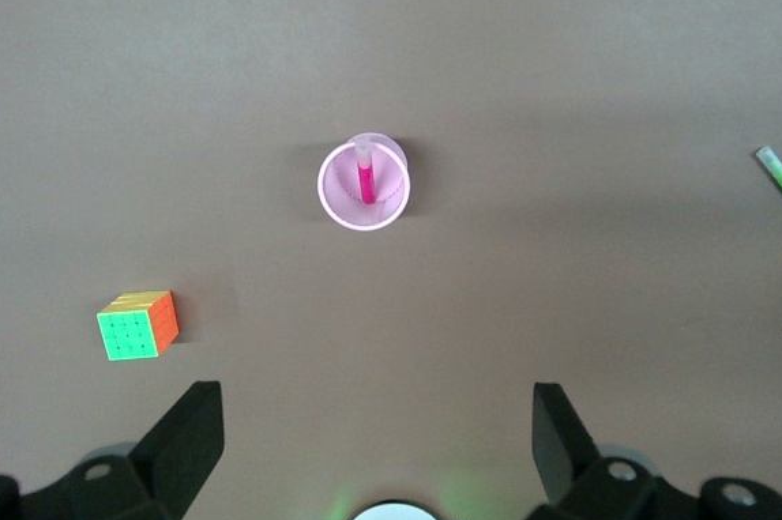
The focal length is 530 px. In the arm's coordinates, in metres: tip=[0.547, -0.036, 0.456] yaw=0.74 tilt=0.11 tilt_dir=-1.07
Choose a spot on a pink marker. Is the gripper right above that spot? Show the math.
Pink marker: pixel (363, 144)
Going straight down, the gripper lands at: (412, 193)
Offset right in the picture ≈ -0.042 m
Offset up in the picture ≈ 0.064 m
Picture right, in the arm's axes = (cos(yaw), sin(yaw)) = (cos(0.74), sin(0.74)) = (0.738, 0.674)
Picture up, in the arm's axes = (-sin(yaw), cos(yaw)) = (-0.674, 0.738)
Move = offset right × picture right + offset up × picture up = -0.042 × (0.738, 0.674) + 0.064 × (-0.674, 0.738) = (-0.074, 0.019) m
Goal = tip + move = (0.547, -0.036) + (-0.074, 0.019) = (0.473, -0.017) m
Length of the move = √((-0.074)² + 0.019²) = 0.076 m
Lined up (within 0.02 m)? 0.076 ≥ 0.02, so no
